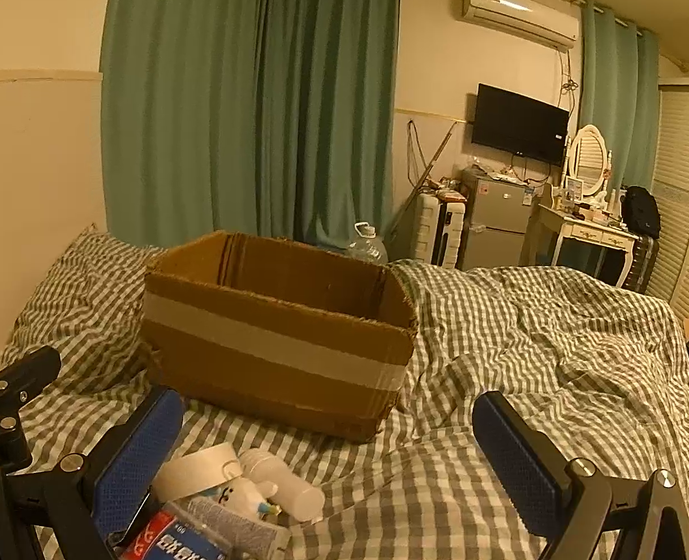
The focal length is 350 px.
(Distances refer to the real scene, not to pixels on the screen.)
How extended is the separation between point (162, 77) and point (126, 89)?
223 millimetres

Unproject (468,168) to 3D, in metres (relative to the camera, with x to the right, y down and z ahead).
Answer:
(0.842, -0.752, 2.174)

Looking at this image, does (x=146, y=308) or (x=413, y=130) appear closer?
(x=146, y=308)

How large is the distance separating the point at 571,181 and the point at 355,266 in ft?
7.631

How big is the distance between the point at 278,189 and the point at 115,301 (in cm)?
202.8

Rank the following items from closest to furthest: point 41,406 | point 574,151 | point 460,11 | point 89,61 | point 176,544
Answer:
point 176,544 < point 41,406 < point 89,61 < point 460,11 < point 574,151

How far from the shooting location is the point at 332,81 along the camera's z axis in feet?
6.797

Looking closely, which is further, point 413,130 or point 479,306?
point 413,130

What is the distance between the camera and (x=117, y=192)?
3.258 ft

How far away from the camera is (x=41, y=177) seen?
1.822 feet

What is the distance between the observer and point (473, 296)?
66.9cm

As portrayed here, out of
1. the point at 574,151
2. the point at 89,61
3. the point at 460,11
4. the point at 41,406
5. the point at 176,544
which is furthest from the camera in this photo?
the point at 574,151

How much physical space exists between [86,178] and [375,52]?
78.87 inches

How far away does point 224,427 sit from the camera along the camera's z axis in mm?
321

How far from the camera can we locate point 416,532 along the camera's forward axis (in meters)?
0.185

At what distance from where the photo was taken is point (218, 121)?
5.250ft

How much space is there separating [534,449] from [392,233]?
2444mm

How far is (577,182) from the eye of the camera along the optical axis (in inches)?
80.80

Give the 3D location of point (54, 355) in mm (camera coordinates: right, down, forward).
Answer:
(-141, 36, 123)

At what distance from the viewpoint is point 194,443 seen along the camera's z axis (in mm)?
300

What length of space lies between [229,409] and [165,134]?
4.130 feet

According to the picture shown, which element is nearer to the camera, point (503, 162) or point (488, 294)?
point (488, 294)

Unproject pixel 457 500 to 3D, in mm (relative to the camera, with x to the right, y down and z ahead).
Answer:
(84, 159, 207)
